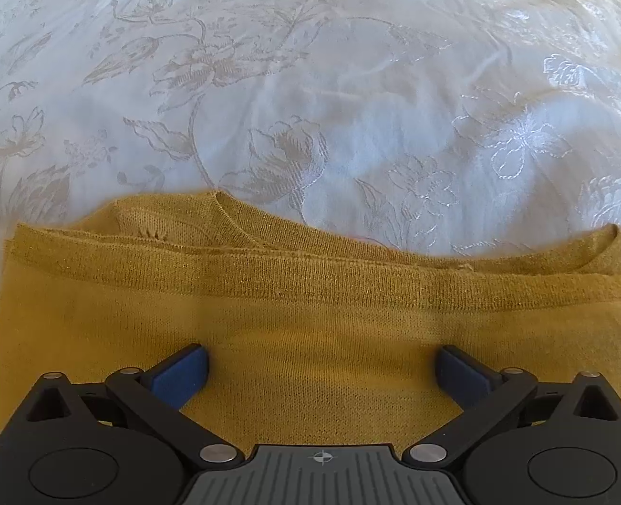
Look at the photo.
### Would the bed at x=326, y=92 be farther from the viewpoint than the folded sweater at x=303, y=331?
Yes

### Please tell me whether the spot at x=222, y=209 or the spot at x=494, y=479 is farther from the camera.
The spot at x=222, y=209

### How far do you reckon the folded sweater at x=303, y=331 is from the bed at x=326, y=92?
125 millimeters

